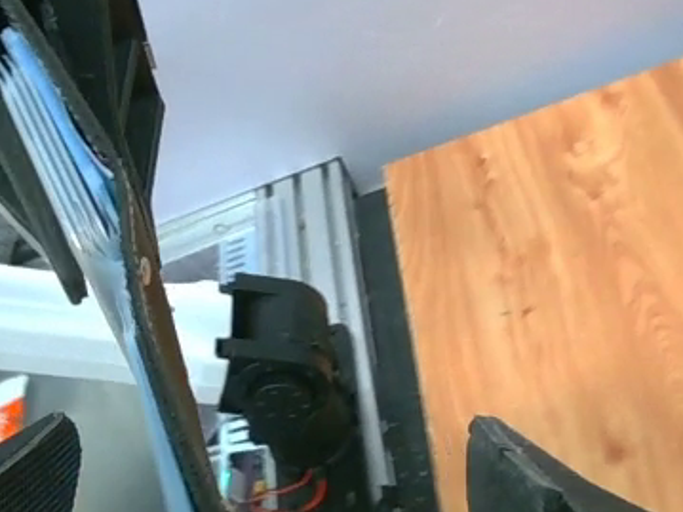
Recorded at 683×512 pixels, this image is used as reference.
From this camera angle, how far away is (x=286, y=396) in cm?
48.5

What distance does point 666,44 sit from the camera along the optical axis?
29.24 inches

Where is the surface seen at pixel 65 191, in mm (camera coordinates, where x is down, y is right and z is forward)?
(-14, -60, 176)

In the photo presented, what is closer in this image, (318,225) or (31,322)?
(31,322)

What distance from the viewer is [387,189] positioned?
75.3 cm

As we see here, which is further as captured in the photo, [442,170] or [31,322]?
[442,170]

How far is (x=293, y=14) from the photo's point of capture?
69.6cm

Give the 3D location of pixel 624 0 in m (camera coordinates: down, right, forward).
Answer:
(-0.211, 0.235, 0.712)

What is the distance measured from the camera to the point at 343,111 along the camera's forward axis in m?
0.767

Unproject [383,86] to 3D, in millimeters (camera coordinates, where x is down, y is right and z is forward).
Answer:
(-150, 36, 751)

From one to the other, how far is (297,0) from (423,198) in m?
0.196

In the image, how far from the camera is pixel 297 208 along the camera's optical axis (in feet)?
2.576

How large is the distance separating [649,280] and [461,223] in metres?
0.164

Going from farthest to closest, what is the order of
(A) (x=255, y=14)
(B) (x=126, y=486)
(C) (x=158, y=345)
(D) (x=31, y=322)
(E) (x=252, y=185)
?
(E) (x=252, y=185)
(A) (x=255, y=14)
(B) (x=126, y=486)
(D) (x=31, y=322)
(C) (x=158, y=345)

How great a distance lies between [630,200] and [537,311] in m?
0.118

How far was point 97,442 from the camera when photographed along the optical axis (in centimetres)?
67.4

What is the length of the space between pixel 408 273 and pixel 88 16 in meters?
0.479

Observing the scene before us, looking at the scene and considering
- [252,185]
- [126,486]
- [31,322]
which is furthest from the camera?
[252,185]

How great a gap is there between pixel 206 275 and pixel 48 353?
310 mm

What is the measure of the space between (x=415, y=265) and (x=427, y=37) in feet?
0.654

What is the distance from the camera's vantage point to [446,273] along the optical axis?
25.94 inches

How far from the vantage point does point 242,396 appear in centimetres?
48.9
